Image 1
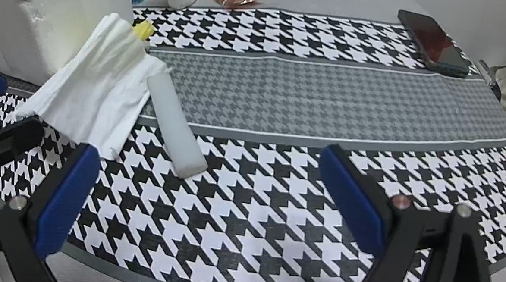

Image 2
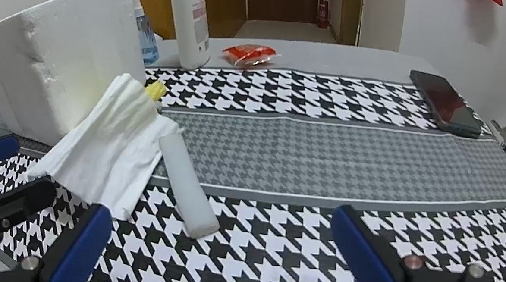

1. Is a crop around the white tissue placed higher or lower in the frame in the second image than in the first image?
Lower.
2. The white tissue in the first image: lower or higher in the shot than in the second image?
Higher.
